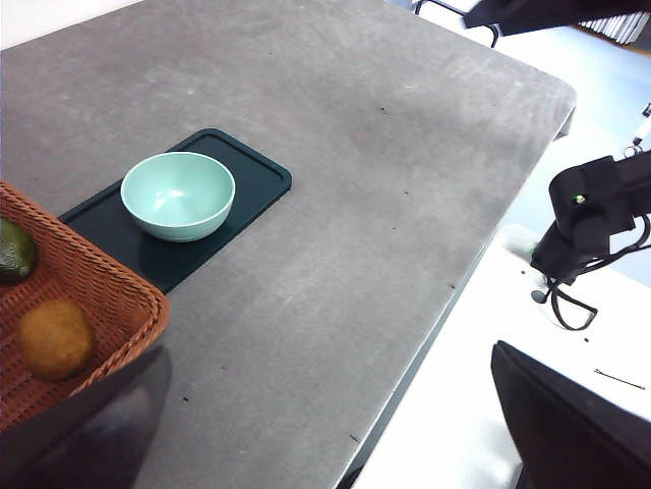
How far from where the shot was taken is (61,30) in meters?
0.79

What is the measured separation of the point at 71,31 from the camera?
795mm

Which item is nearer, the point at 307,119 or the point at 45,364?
the point at 45,364

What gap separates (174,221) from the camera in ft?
1.83

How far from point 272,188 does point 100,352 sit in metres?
0.29

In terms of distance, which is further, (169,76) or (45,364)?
(169,76)

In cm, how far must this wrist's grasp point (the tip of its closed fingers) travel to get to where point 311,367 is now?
35.4

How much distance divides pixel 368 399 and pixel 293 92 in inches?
20.79

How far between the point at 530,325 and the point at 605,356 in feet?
0.28

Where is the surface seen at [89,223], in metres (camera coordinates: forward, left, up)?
(0.538, 0.283, 0.025)

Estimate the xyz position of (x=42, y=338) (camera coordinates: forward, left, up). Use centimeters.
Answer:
(38.9, 24.4, -7.8)

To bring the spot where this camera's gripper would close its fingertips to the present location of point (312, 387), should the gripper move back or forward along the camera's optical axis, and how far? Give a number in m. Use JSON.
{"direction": "forward", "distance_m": 0.328}

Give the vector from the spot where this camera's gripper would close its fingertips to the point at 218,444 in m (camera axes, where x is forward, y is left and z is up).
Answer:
(0.284, 0.102, -0.145)

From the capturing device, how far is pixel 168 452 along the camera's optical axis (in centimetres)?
39.8

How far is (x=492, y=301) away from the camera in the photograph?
54.7cm

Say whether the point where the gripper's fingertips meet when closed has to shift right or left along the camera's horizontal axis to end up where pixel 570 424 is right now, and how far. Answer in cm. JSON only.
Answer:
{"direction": "right", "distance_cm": 4.4}

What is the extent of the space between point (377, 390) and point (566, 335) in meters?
0.23

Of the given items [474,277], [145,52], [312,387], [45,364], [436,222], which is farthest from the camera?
[145,52]

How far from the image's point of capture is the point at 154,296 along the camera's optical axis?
0.42m

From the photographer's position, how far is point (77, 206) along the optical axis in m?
0.55

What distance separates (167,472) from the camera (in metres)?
0.39

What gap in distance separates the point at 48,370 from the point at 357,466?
0.28 meters

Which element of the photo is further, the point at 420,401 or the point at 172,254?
the point at 172,254

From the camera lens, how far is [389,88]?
82.1 cm

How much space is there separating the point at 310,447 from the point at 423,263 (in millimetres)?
259

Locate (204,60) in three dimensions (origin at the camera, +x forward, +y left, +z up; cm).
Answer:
(79.6, 22.0, 31.7)

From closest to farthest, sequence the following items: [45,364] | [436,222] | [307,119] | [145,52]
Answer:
[45,364] < [436,222] < [307,119] < [145,52]
